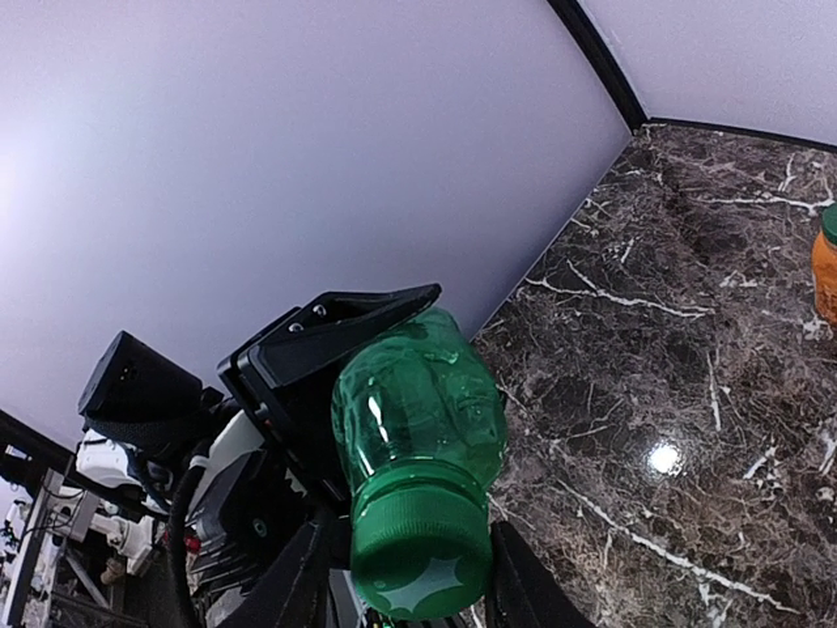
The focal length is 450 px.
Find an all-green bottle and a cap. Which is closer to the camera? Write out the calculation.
All-green bottle: at (416, 411), depth ≈ 11.7 cm
Cap: at (423, 559), depth ≈ 7.7 cm
Depths: 7.7 < 11.7
Answer: cap
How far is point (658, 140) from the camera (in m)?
0.585
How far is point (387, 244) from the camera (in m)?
0.606
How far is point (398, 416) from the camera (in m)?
0.116
